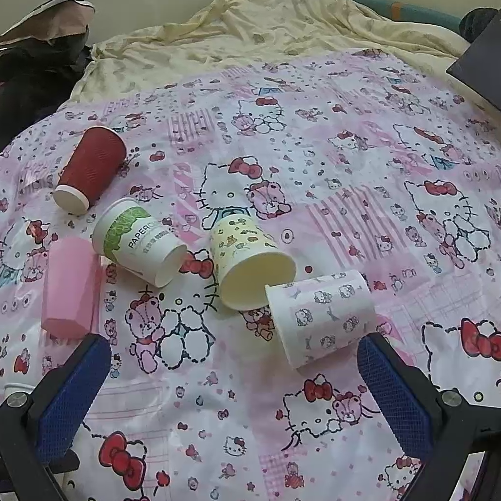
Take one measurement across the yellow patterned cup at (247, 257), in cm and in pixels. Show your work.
Actual size ~ 5.9 cm
Edges: (219, 287), (268, 237)
Size in pixels = sqrt((268 - 219)**2 + (287 - 237)**2) = 70 px
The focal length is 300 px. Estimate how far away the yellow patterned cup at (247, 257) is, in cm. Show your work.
Distance from the camera = focal length * actual size / size in pixels = 300 * 5.9 / 70 = 25.3 cm
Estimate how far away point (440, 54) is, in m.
0.520
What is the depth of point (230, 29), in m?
1.035
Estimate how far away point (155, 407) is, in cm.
22.6
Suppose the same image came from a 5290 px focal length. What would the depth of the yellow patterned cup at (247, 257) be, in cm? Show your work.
Distance from the camera = focal length * actual size / size in pixels = 5290 * 5.9 / 70 = 445.9 cm
